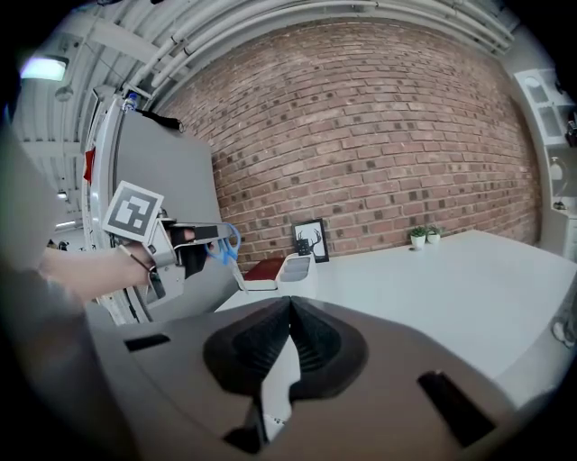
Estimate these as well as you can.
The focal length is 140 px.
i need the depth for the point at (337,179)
59.9 centimetres.
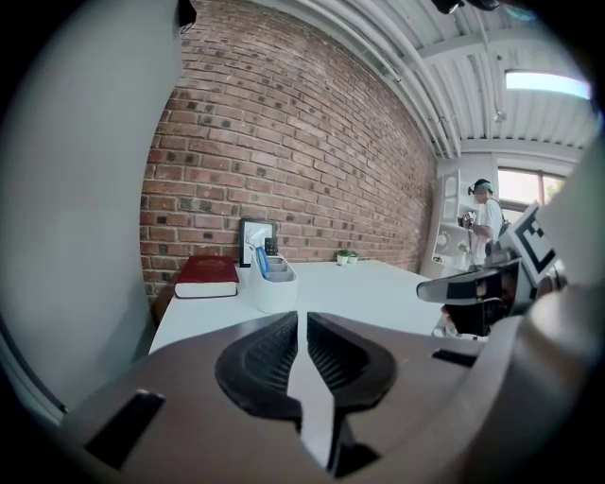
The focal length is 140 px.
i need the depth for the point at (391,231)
122.4 centimetres.
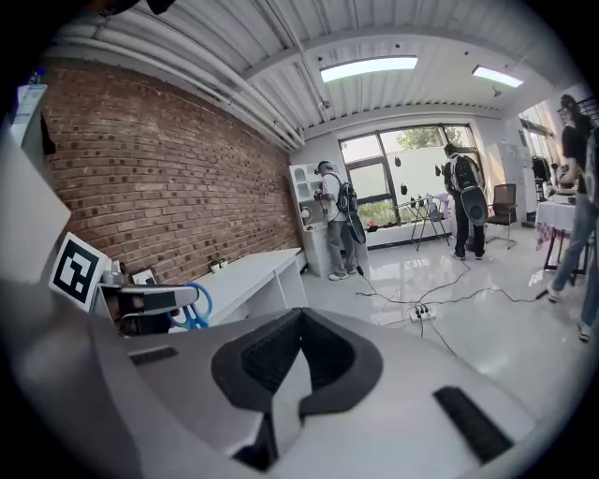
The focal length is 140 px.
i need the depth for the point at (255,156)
180.9 centimetres.
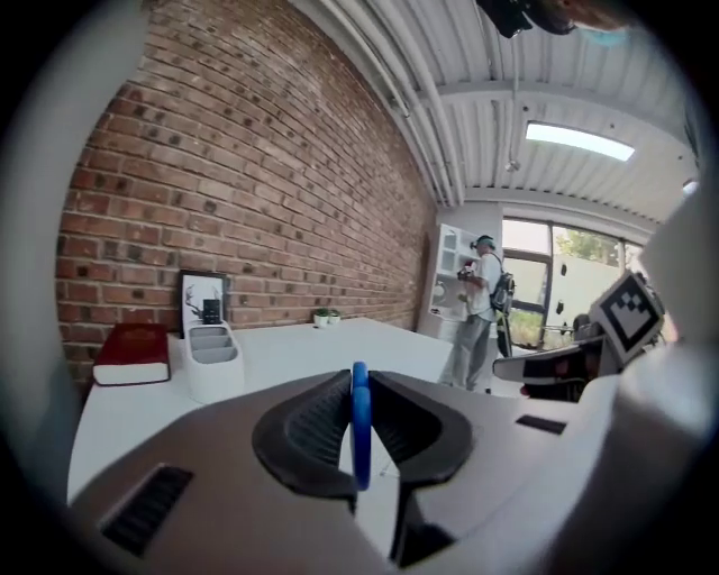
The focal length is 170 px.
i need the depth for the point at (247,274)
56.1 centimetres.
